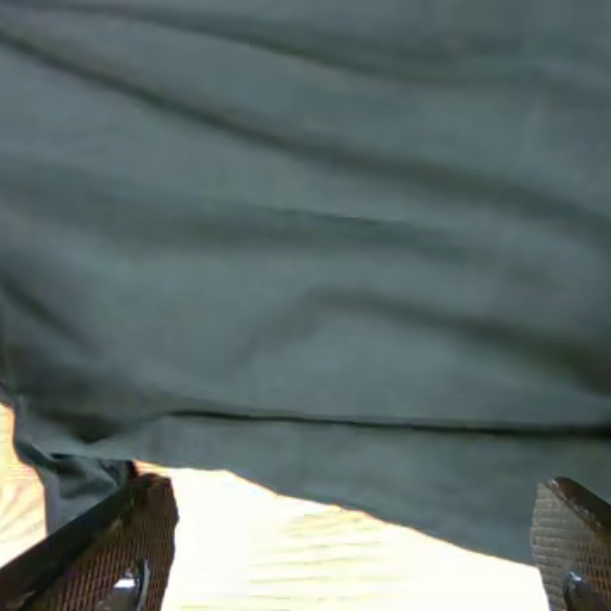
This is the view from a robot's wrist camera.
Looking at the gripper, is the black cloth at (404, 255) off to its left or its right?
right
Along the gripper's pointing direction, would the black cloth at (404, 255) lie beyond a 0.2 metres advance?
no
